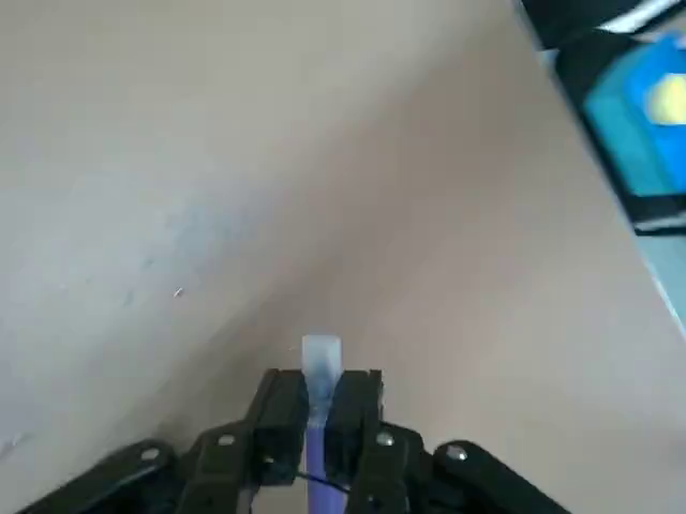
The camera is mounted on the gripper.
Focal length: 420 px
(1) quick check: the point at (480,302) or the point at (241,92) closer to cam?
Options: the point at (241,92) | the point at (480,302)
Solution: the point at (241,92)
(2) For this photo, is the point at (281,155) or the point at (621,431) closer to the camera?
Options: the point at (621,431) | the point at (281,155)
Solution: the point at (281,155)
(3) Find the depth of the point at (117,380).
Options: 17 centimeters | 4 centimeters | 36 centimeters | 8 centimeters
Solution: 36 centimeters
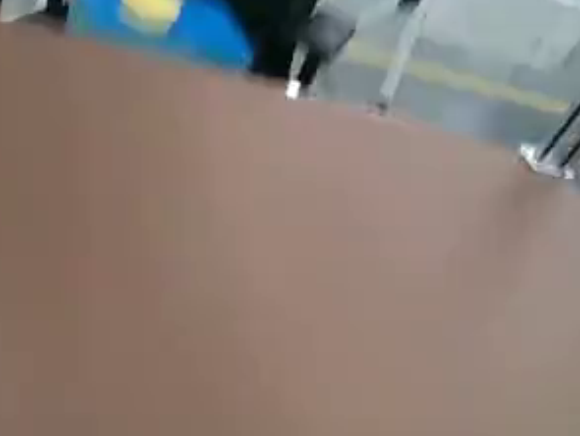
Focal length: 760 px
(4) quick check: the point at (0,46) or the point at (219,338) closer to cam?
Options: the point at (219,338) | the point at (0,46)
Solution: the point at (219,338)
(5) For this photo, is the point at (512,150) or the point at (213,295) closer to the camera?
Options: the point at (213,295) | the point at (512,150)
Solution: the point at (213,295)
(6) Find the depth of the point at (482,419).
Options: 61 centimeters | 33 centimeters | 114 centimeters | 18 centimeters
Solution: 61 centimeters
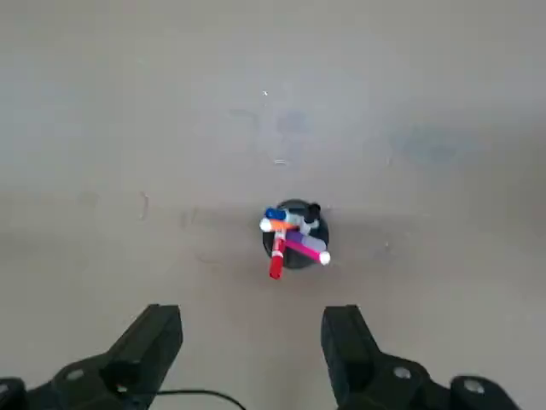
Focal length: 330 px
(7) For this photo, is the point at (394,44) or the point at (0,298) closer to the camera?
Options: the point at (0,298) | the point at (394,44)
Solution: the point at (394,44)
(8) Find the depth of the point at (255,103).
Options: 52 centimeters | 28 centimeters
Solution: 52 centimeters
